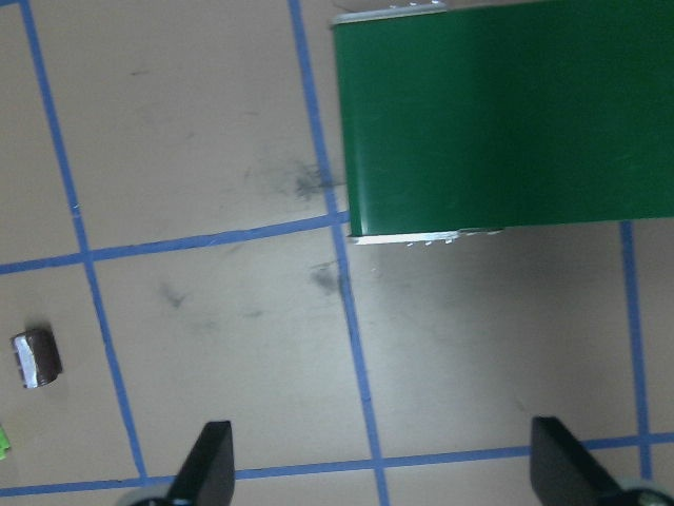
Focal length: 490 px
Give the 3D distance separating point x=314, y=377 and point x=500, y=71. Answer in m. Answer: 0.306 m
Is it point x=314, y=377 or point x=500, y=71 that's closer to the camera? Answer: point x=500, y=71
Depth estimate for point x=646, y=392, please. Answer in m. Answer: 0.429 m
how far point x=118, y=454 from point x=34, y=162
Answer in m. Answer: 0.302 m
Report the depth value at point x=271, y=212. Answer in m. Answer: 0.440 m
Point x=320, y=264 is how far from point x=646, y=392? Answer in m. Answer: 0.310 m
